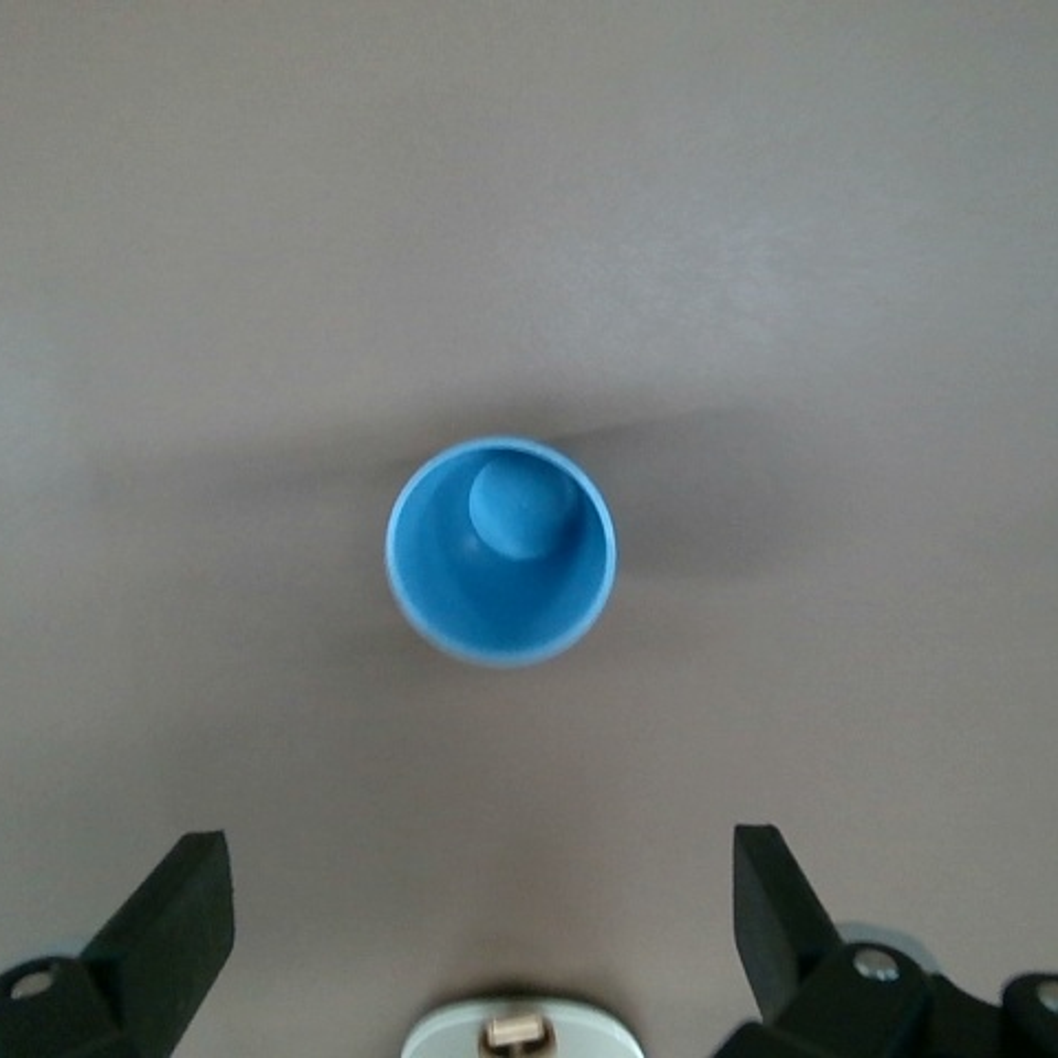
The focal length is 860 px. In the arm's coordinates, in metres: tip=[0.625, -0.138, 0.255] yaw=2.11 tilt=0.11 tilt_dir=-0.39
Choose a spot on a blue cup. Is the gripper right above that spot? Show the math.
Blue cup: pixel (501, 541)
Where the gripper would land: (552, 578)
Offset right in the image ≈ -0.027 m
Offset up in the image ≈ 0.009 m
Image right, in the arm's axes = (cos(yaw), sin(yaw)) = (cos(2.11), sin(2.11)) = (-0.513, 0.858)
Image up, in the arm's axes = (-sin(yaw), cos(yaw)) = (-0.858, -0.513)
Move = offset right × image right + offset up × image up = -0.027 × (-0.513, 0.858) + 0.009 × (-0.858, -0.513) = (0.006, -0.028) m
New position = tip + move = (0.625, -0.138) + (0.006, -0.028) = (0.631, -0.166) m
Distance to move = √(0.006² + (-0.028)²) = 0.029 m
Lined up (within 0.02 m)? 0.029 ≥ 0.02, so no
